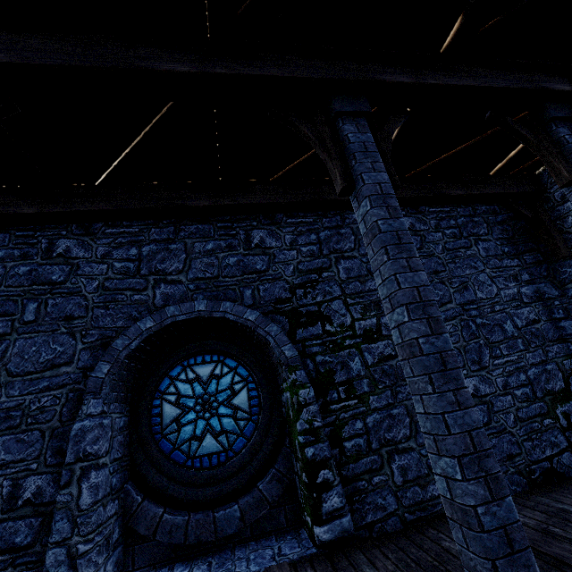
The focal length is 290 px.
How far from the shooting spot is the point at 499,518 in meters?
2.02

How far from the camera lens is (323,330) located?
5293 mm

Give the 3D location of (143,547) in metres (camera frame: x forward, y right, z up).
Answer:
(4.43, -2.21, -4.05)

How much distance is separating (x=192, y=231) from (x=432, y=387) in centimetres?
492

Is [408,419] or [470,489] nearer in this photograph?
[470,489]

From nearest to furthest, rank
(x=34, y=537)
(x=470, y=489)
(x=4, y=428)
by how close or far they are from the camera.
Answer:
(x=470, y=489) → (x=34, y=537) → (x=4, y=428)

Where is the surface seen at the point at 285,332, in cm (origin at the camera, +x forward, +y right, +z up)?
(517, -1, -85)

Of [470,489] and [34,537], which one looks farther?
[34,537]

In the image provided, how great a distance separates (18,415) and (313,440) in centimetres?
428

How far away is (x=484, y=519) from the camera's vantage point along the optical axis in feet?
6.60

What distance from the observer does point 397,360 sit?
5285 millimetres

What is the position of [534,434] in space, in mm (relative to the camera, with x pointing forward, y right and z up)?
(5133, 4467, -2671)

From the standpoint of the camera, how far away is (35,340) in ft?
14.8

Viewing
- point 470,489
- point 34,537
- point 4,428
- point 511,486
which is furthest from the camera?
point 511,486

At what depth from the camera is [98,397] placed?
4.25m

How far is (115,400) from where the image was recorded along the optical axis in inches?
183

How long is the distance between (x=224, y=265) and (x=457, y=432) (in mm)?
4399

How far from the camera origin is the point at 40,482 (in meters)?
3.86

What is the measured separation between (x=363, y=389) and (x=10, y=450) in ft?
17.3

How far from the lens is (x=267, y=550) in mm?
4301

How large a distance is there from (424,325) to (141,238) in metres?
5.11

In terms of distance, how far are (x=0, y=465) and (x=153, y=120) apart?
5147 millimetres

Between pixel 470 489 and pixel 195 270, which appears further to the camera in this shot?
pixel 195 270
